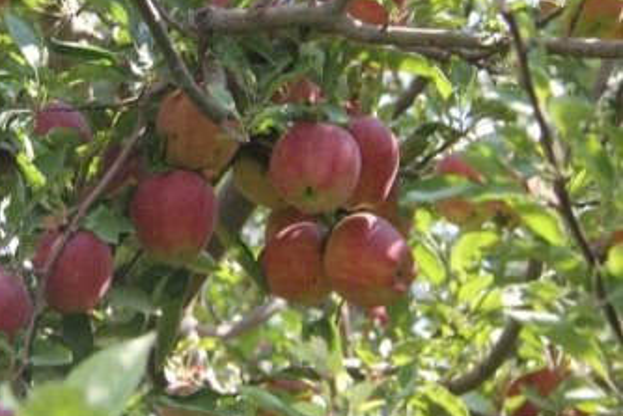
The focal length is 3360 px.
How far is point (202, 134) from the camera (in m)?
2.622
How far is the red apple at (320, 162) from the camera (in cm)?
256.4
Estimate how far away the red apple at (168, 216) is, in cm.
259.5
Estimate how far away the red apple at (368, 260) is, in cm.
262.8
